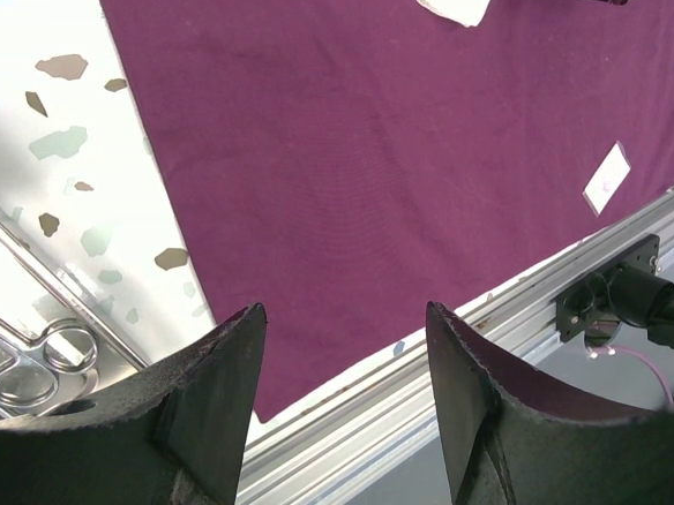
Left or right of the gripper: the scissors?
That's left.
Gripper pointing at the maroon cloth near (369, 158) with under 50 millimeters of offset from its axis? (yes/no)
no
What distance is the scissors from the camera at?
Around 246 millimeters.
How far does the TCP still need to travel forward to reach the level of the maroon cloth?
173 millimeters ahead.
